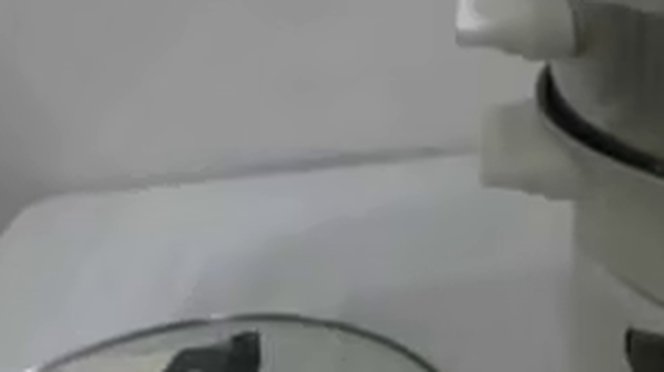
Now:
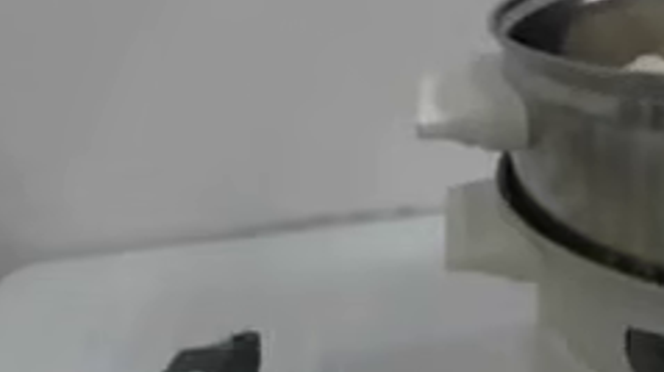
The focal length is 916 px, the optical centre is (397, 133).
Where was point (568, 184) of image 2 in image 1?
[615, 90]
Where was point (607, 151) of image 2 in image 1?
[657, 51]
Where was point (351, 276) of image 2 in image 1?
[375, 211]
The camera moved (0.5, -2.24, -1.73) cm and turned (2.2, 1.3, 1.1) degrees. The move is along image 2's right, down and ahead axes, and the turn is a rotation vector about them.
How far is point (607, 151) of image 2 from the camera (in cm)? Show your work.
Match in image 1: (657, 51)
Lens distortion: small
With the camera's turn undone = (657, 51) rotated by (-2.2, -1.3, -1.1) degrees = (633, 82)
Disparity in y = 82 - 151 = -69 px
Pixels from centre = 82 - 133 = -51 px
Depth = (focal length · move down - pixels from centre · move ahead) / disparity = (916 · (-2.24) - (-51) · (-1.73)) / (-69) = (-2051.84 - 88.23) / (-69) = -2140.07 / (-69) = 31.0 cm
